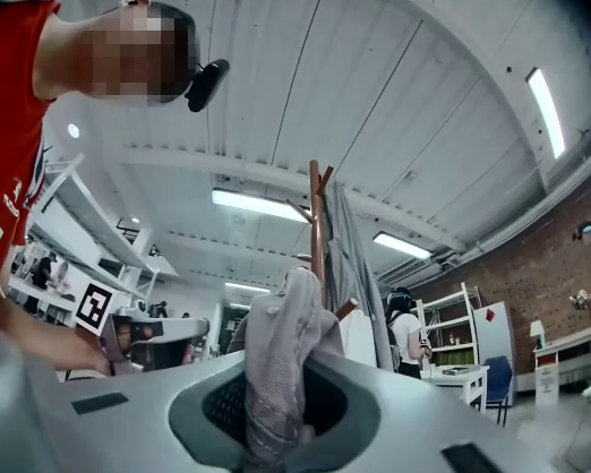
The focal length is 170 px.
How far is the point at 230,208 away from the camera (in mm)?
2559

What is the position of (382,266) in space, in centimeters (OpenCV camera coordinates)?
(204.8, 67.2, 379.0)

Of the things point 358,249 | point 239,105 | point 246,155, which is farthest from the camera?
point 246,155

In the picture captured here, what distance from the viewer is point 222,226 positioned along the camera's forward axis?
293.1 centimetres

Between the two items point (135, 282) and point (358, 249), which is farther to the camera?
point (135, 282)

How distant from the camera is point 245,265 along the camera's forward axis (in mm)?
3991

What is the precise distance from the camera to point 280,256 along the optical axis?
3.559 m

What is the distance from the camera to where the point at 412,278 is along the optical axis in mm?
3670

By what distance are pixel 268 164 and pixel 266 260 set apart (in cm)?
226.7

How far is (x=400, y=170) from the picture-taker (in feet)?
6.061

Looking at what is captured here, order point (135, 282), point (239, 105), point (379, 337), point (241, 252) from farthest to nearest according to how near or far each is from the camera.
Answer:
point (241, 252) → point (135, 282) → point (239, 105) → point (379, 337)

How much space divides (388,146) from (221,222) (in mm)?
2676

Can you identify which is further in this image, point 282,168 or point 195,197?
point 195,197

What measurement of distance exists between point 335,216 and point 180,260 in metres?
4.806

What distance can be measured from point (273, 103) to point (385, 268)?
12.937ft

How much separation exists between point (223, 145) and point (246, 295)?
13.736ft

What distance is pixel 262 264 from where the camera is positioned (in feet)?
12.698

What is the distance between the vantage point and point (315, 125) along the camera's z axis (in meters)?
1.552

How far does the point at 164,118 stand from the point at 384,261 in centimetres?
445.6

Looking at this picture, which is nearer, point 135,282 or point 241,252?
point 135,282

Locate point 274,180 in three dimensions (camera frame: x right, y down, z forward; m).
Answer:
(-0.232, -0.641, 1.911)

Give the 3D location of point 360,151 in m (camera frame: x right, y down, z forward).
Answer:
(0.703, -0.926, 1.731)

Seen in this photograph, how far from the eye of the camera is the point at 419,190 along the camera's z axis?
203.4cm
